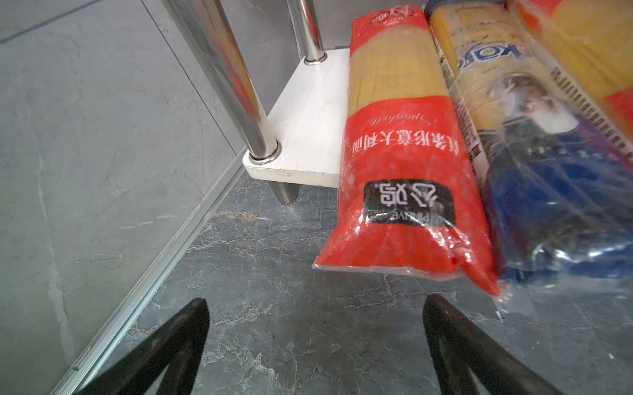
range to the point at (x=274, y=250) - 21.2cm
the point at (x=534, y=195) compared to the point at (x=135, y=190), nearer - the point at (x=534, y=195)
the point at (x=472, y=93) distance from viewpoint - 14.7cm
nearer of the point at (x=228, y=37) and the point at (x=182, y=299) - the point at (x=228, y=37)
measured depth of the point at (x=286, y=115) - 22.6cm
